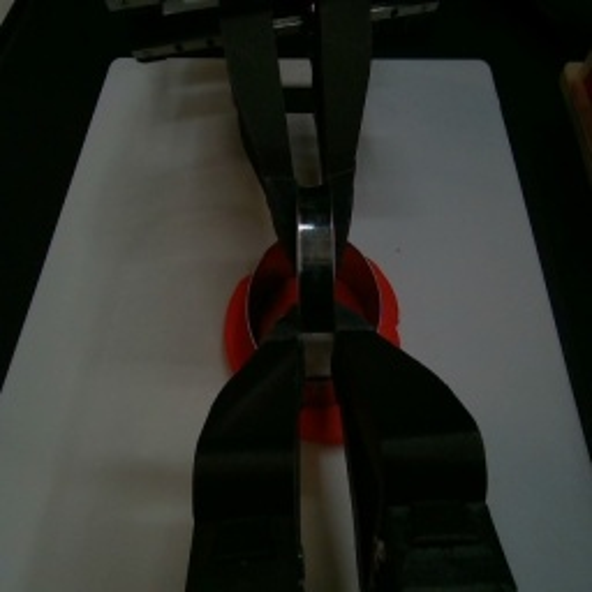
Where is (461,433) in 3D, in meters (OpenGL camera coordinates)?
(0.034, -0.021, -0.073)

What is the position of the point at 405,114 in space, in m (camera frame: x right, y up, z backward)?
(0.074, 0.091, -0.239)

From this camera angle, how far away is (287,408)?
0.281 feet

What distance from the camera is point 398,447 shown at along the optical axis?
0.236ft

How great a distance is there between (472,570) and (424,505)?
0.011 metres

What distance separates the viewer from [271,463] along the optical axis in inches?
2.79

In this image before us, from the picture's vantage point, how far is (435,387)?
3.48 inches

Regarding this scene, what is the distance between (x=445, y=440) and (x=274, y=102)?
0.128 m

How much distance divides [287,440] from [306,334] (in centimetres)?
5.0

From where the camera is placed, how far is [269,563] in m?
0.065

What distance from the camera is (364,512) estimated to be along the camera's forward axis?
0.338ft

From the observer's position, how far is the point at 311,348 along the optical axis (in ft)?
0.406

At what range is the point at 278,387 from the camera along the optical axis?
0.094 metres

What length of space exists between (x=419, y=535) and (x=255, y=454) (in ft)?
0.109

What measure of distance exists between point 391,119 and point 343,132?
89 mm

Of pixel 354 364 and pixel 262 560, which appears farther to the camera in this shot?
pixel 354 364

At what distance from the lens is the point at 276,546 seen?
0.220 ft

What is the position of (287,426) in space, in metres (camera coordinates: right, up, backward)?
(-0.001, -0.021, -0.079)

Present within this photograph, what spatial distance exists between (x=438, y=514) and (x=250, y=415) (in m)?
0.041
